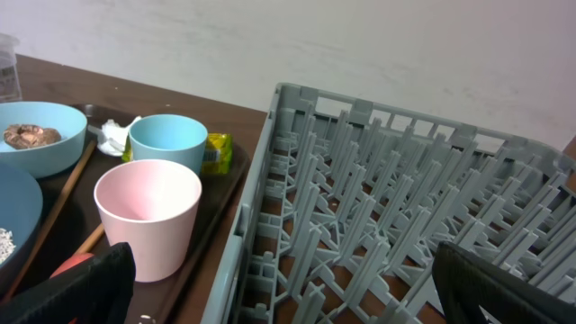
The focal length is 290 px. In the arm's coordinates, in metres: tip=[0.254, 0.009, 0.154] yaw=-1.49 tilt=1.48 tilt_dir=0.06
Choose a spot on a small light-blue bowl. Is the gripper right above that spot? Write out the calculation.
Small light-blue bowl: at (45, 160)
Where the gripper would land: below the image
Gap right in the image: about -0.241 m
Gap up in the image: about 0.203 m
Image right, in the arm's axes = (cos(yaw), sin(yaw)) = (cos(-1.49), sin(-1.49)) = (0.081, -0.997)
Image up, in the arm's axes = (-sin(yaw), cos(yaw)) = (0.997, 0.081)
Move = gap right * image right + gap up * image up = -0.241 * (0.081, -0.997) + 0.203 * (0.997, 0.081) = (0.183, 0.257) m
Target = tip + move = (0.254, 0.009) + (0.183, 0.257) = (0.437, 0.266) m
Length of the move = sqrt(0.183^2 + 0.257^2) = 0.315 m
Lined up (within 0.02 m)? 0.315 >= 0.02, so no
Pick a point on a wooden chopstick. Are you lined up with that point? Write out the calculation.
Wooden chopstick: at (65, 193)
Where the gripper would land: below the image
Gap right in the image: about -0.210 m
Gap up in the image: about 0.180 m
Image right, in the arm's axes = (cos(yaw), sin(yaw)) = (cos(-1.49), sin(-1.49)) = (0.081, -0.997)
Image up, in the arm's axes = (-sin(yaw), cos(yaw)) = (0.997, 0.081)
Move = gap right * image right + gap up * image up = -0.210 * (0.081, -0.997) + 0.180 * (0.997, 0.081) = (0.162, 0.224) m
Target = tip + move = (0.254, 0.009) + (0.162, 0.224) = (0.416, 0.233) m
Length of the move = sqrt(0.162^2 + 0.224^2) = 0.276 m
Lined up (within 0.02 m)? 0.276 >= 0.02, so no
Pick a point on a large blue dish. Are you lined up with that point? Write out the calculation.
Large blue dish: at (21, 193)
Where the gripper would land: below the image
Gap right in the image: about -0.216 m
Gap up in the image: about 0.140 m
Image right, in the arm's axes = (cos(yaw), sin(yaw)) = (cos(-1.49), sin(-1.49)) = (0.081, -0.997)
Image up, in the arm's axes = (-sin(yaw), cos(yaw)) = (0.997, 0.081)
Move = gap right * image right + gap up * image up = -0.216 * (0.081, -0.997) + 0.140 * (0.997, 0.081) = (0.122, 0.227) m
Target = tip + move = (0.254, 0.009) + (0.122, 0.227) = (0.376, 0.236) m
Length of the move = sqrt(0.122^2 + 0.227^2) = 0.258 m
Lined up (within 0.02 m)? 0.258 >= 0.02, so no
